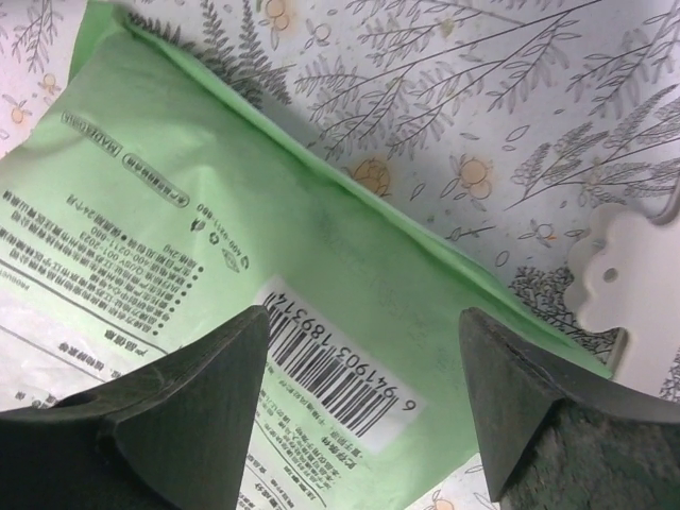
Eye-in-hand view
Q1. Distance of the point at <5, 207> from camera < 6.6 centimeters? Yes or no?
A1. No.

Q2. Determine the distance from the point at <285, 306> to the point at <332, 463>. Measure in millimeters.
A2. 63 millimeters.

